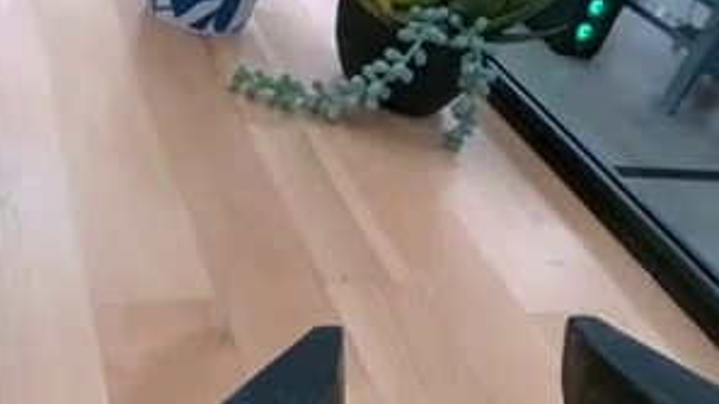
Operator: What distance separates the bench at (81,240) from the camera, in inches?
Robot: Relative to the camera, the bench at (81,240) sits at a depth of 11.8 in.
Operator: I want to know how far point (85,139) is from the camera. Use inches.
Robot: The estimated depth of point (85,139) from the camera is 14.1 in.
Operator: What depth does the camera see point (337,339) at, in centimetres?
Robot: Seen from the camera, point (337,339) lies at a depth of 10.0 cm.
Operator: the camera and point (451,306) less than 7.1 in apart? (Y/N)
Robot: N
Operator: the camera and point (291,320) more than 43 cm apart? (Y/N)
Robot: N
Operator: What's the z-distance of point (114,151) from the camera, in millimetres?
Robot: The estimated depth of point (114,151) from the camera is 359 mm.
